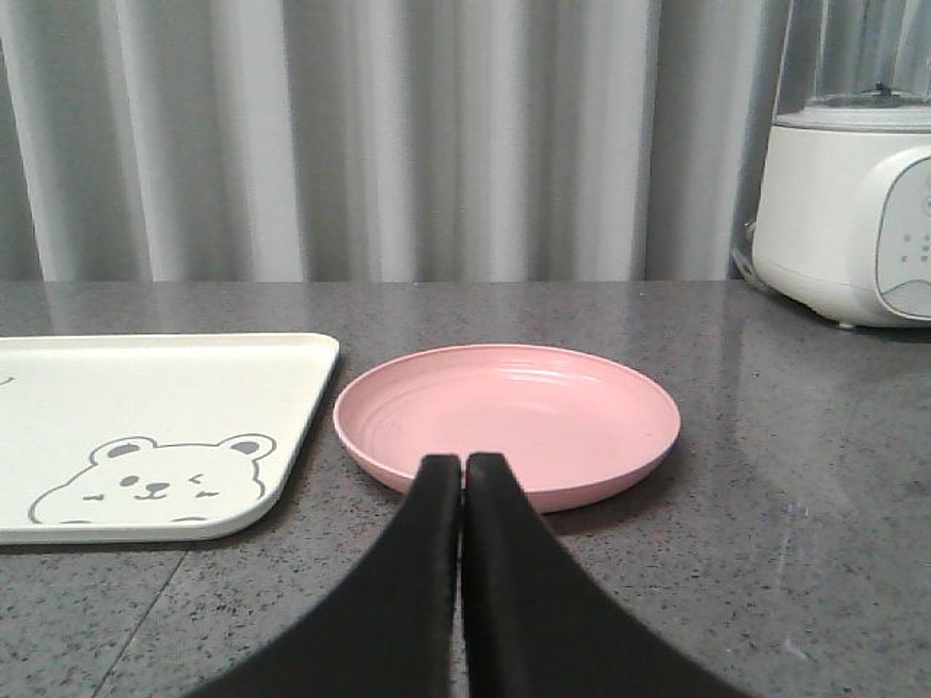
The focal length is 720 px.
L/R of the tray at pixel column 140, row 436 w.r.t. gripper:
Left
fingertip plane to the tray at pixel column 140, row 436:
28.6 centimeters
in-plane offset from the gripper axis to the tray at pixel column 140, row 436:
Left: 19.3 centimeters / down: 14.8 centimeters
